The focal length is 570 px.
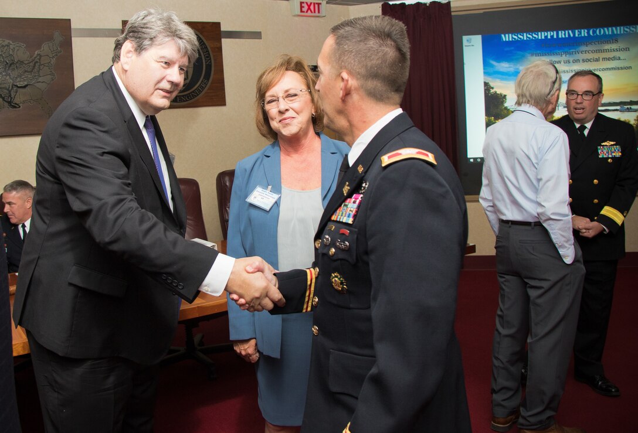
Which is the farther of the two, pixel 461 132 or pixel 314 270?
pixel 461 132

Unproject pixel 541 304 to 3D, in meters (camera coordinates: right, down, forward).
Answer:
(1.08, 0.43, 2.76)

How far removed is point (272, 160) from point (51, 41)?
3477 millimetres

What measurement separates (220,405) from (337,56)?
2.64 metres

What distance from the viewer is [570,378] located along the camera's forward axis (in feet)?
11.6

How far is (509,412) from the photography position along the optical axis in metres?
2.95

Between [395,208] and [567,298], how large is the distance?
1.95 metres

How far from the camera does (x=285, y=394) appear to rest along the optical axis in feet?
7.25

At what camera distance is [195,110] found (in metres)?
5.58

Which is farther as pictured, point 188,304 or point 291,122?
point 188,304

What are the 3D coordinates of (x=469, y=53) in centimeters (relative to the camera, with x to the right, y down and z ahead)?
(163, -176, 615)

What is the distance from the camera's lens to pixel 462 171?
6281 millimetres

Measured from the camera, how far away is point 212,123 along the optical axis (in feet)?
18.7

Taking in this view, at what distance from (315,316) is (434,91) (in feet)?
16.5

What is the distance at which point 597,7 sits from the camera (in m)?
5.91

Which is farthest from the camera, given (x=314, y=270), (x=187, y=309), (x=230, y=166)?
(x=230, y=166)

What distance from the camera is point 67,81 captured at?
4.89 m

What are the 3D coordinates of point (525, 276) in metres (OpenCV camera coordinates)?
(1.01, 0.29, 2.80)

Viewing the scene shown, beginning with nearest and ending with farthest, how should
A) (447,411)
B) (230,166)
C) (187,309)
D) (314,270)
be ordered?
(447,411)
(314,270)
(187,309)
(230,166)

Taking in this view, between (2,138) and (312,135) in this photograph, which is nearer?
(312,135)

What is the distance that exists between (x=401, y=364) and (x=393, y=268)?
0.19m

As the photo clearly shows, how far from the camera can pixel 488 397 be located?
3.32 meters

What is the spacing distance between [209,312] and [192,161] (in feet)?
9.96
